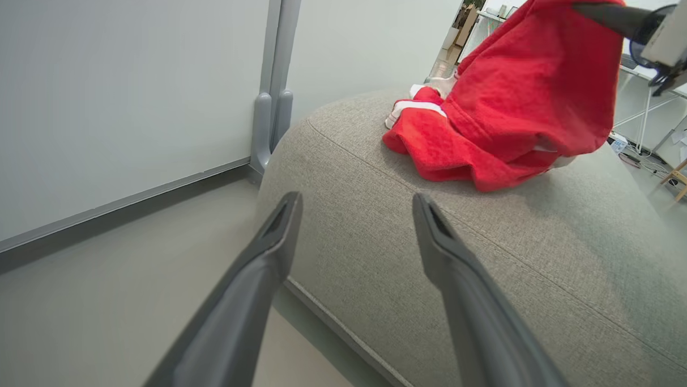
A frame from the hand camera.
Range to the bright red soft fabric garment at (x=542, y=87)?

0.266 metres

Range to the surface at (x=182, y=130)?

0.486 metres

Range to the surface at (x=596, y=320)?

0.220 metres

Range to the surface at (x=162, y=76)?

0.410 metres

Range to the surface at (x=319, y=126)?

0.339 metres

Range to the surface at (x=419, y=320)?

0.285 metres

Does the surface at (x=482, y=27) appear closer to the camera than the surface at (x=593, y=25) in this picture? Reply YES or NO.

NO

